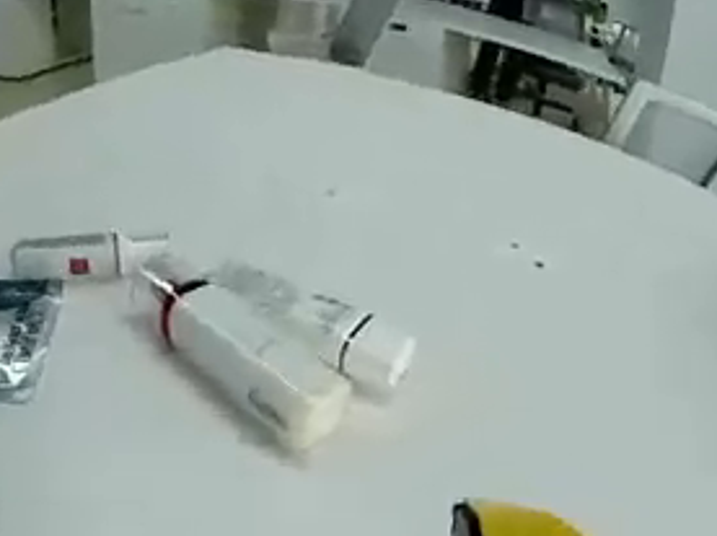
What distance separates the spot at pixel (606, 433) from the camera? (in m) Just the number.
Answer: 0.357
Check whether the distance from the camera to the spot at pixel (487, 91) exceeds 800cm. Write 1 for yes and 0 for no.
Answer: 0
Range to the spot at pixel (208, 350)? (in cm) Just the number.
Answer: 31.5
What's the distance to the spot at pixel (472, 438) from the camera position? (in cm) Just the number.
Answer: 33.3
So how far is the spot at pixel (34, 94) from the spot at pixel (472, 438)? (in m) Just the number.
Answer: 3.496
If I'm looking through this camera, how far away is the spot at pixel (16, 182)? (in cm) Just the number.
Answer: 49.5
